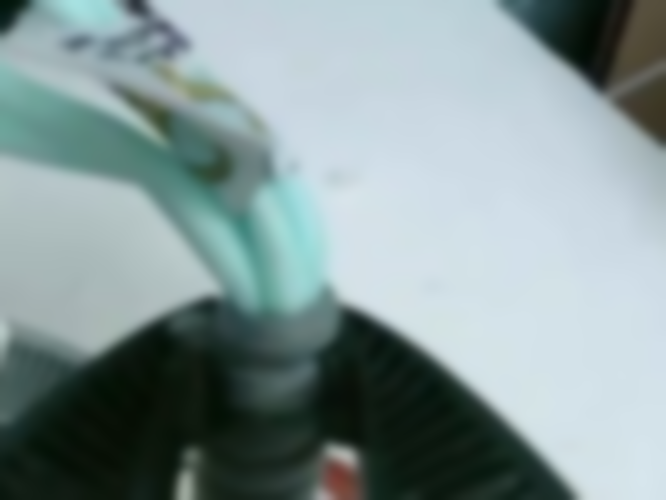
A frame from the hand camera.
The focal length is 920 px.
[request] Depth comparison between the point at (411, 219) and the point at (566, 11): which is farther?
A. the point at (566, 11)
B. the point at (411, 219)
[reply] A
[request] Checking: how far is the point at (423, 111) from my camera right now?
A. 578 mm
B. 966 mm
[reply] A
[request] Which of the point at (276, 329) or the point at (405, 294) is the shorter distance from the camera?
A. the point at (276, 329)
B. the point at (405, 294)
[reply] A
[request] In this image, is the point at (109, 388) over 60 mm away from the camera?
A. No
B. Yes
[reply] B
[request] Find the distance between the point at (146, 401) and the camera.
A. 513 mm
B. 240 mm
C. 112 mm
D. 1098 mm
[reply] C
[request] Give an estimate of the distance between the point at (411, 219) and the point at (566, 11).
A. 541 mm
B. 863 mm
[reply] B
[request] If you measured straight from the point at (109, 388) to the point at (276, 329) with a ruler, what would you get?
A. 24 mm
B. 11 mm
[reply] A
